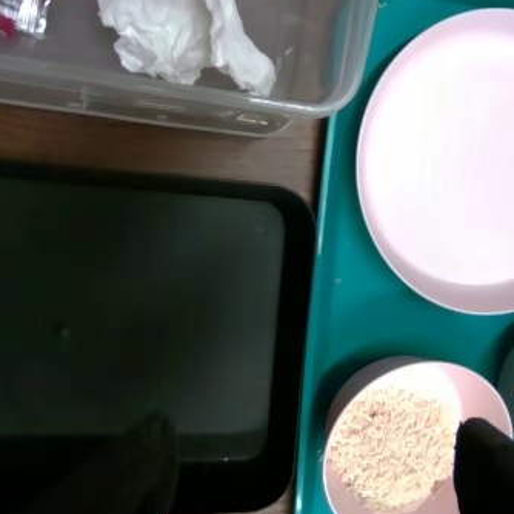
Would the part of the black tray seen at (59, 299) be in the half of this photo touching the neighbouring image if the neighbour went on the left?
Answer: yes
Mirror this picture across its vertical midline: is the black tray seen at (59, 299) now right or left of centre?
Answer: right
Nudging the red wrapper seen at (3, 6) sideways with fingers on its right side in the camera's view: toward the gripper or away from the gripper?
Answer: away from the gripper
